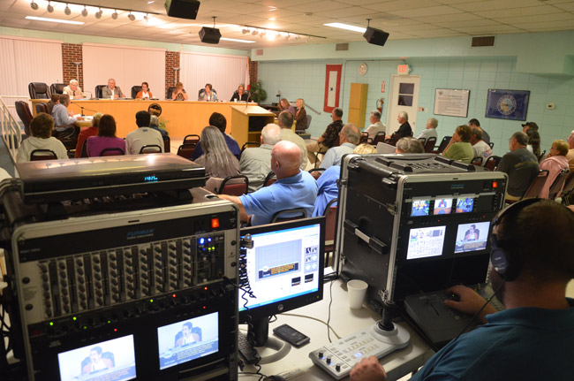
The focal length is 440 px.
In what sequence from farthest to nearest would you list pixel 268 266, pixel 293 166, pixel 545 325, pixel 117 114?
pixel 117 114, pixel 293 166, pixel 268 266, pixel 545 325

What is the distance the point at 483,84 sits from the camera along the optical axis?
912 centimetres

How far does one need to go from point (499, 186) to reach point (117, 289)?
5.54 feet

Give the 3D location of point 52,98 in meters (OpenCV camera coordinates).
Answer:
(-4.27, -1.67, 7.95)

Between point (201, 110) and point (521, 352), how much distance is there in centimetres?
1046

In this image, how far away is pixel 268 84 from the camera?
15.7 meters

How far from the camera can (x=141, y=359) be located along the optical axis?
1.24m

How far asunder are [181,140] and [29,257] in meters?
10.1

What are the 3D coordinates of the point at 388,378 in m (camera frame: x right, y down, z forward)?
(0.38, 0.70, 1.63)

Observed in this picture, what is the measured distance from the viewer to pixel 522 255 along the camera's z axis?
111 cm

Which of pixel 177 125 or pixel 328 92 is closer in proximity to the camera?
pixel 177 125

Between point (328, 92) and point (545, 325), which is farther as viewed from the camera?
point (328, 92)

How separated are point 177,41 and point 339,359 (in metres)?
13.7

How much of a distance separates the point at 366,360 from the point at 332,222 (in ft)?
5.67

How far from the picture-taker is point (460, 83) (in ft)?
31.3

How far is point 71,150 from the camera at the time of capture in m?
7.36

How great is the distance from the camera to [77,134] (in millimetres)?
7625

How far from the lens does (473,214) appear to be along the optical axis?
1996mm

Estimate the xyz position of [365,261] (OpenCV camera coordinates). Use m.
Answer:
(0.37, 0.33, 2.06)

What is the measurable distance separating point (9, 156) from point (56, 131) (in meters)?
1.65

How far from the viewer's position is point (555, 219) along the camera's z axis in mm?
1088

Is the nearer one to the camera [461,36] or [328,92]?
[461,36]

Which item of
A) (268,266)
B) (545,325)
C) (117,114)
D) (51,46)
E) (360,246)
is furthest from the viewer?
(51,46)
